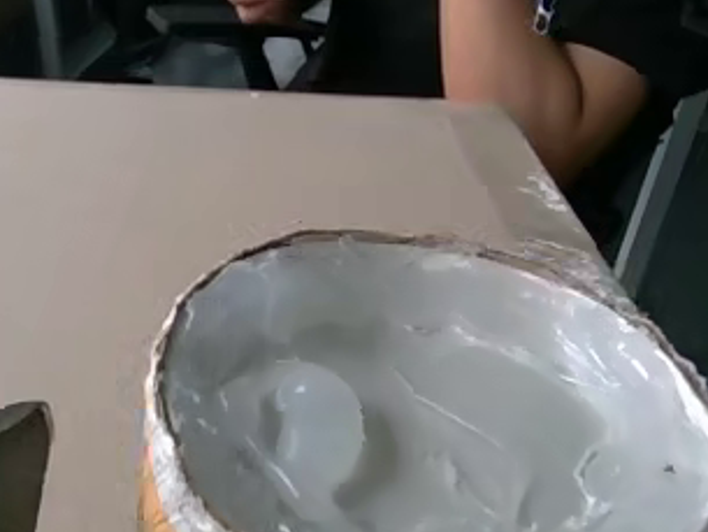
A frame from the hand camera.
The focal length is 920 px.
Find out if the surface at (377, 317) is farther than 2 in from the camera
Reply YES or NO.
YES

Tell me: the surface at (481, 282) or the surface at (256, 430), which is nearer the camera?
the surface at (256, 430)

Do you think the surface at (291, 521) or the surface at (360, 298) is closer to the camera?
the surface at (291, 521)

